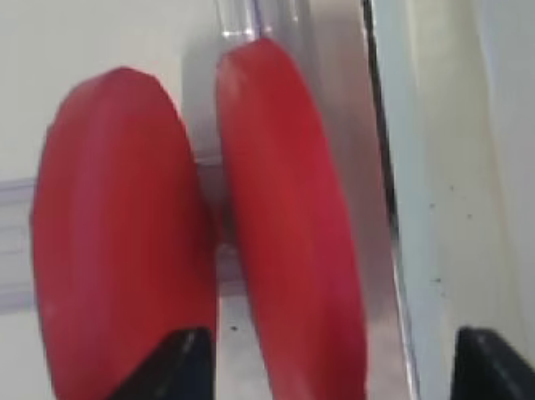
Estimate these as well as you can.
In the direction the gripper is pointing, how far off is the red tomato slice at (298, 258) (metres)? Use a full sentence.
The forward offset of the red tomato slice at (298, 258) from the gripper's fingertips along the approach axis is 0.007 m.
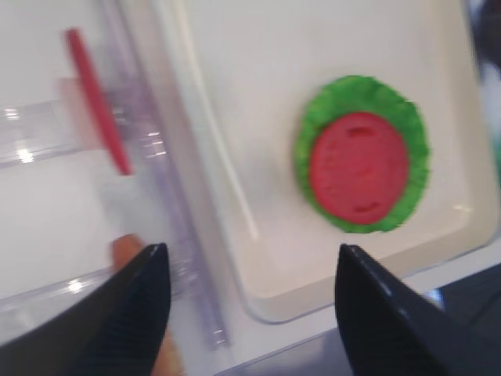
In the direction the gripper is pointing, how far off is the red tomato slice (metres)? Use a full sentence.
The forward offset of the red tomato slice from the gripper's fingertips along the approach axis is 0.172 m.
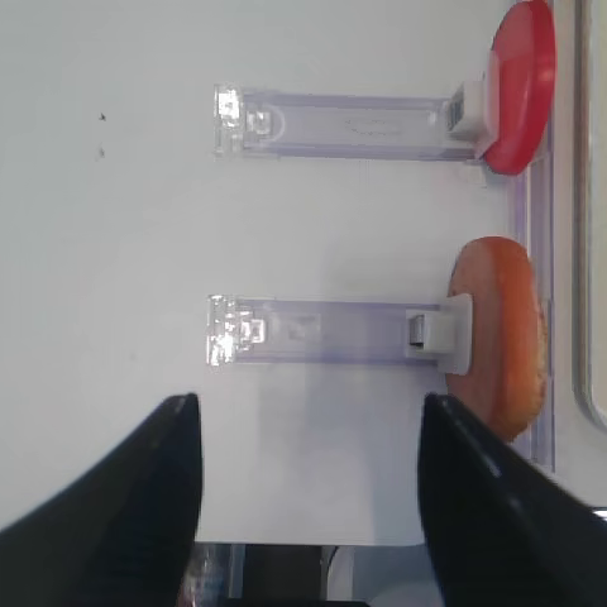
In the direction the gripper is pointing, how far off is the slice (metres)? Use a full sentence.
The forward offset of the slice from the gripper's fingertips along the approach axis is 0.112 m.
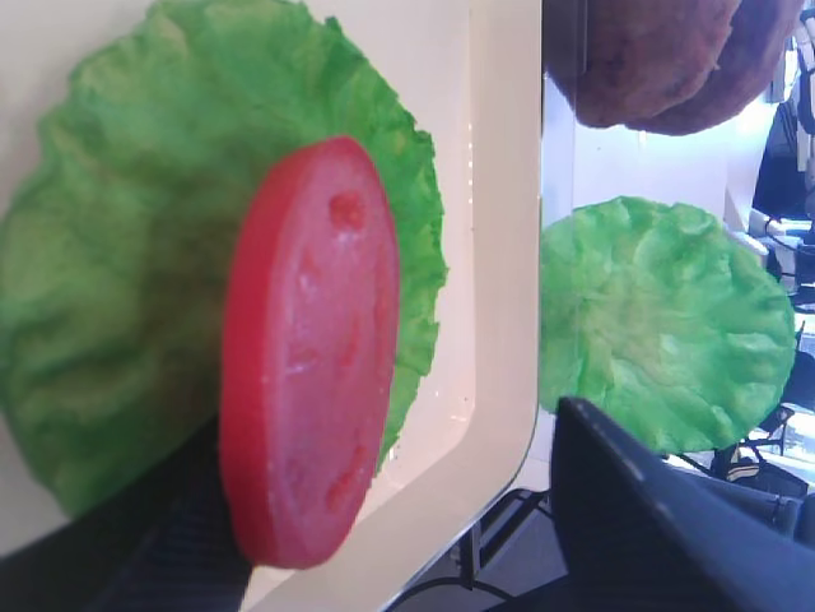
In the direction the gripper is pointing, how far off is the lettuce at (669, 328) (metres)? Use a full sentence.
The forward offset of the lettuce at (669, 328) from the gripper's fingertips along the approach axis is 0.140 m.
